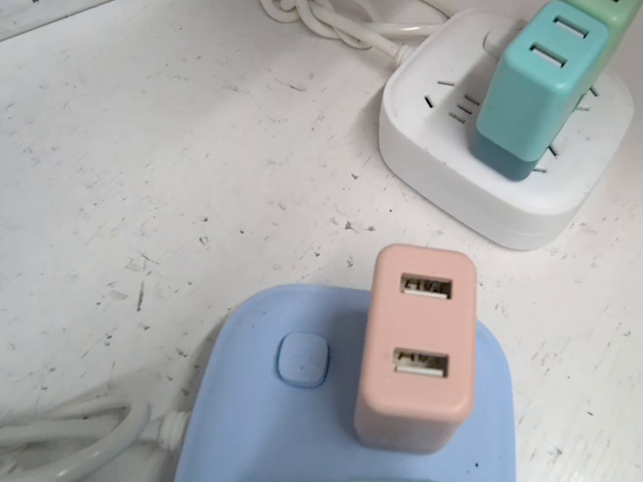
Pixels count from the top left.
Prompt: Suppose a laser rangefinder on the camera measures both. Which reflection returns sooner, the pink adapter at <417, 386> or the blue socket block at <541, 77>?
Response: the pink adapter

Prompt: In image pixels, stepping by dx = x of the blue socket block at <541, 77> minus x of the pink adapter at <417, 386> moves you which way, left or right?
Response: right

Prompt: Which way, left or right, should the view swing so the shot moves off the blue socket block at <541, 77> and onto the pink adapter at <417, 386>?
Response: left

